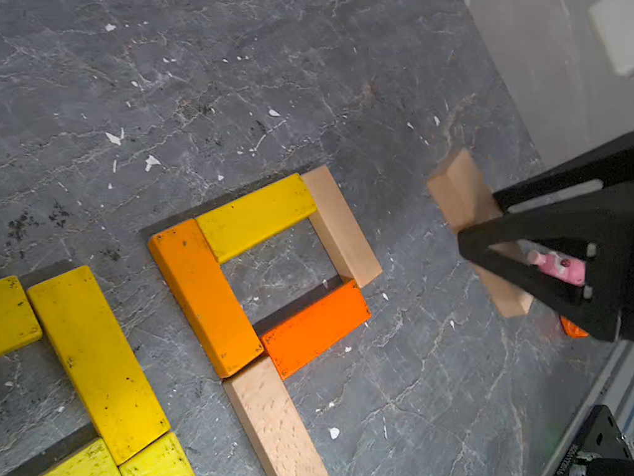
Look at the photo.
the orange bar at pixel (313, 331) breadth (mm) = 29
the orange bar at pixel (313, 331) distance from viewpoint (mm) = 274
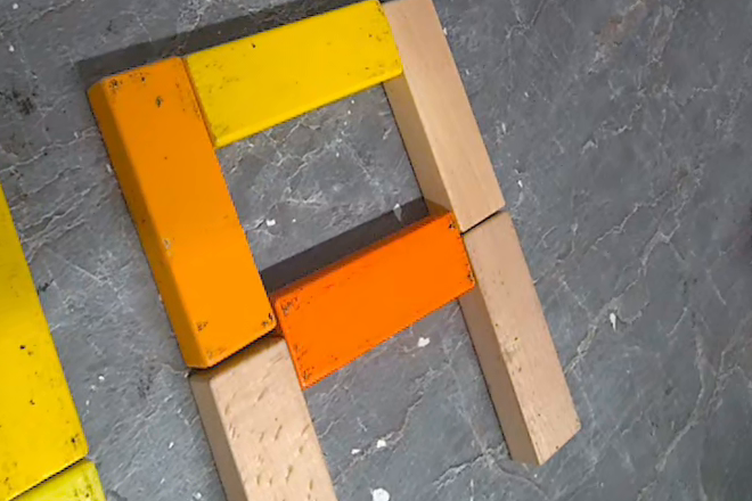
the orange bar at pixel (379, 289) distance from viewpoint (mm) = 269
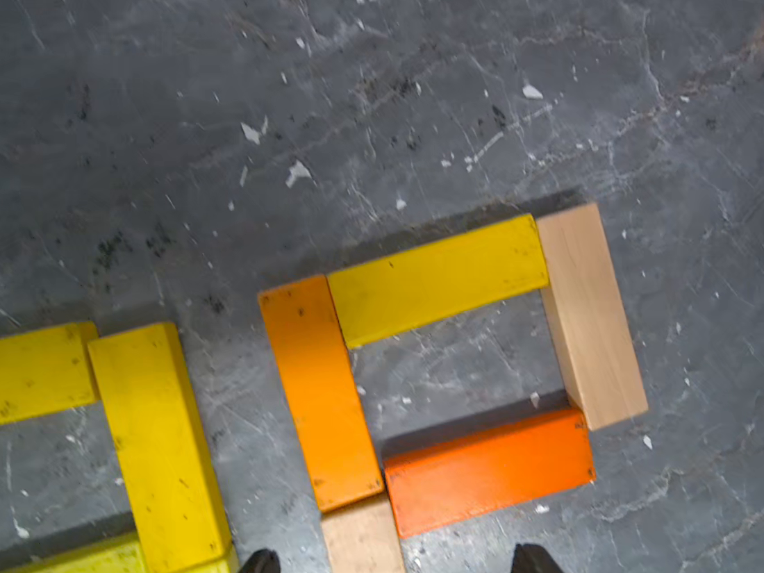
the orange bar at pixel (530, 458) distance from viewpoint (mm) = 199
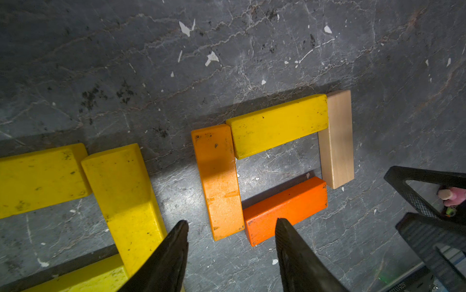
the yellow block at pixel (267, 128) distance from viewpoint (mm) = 129
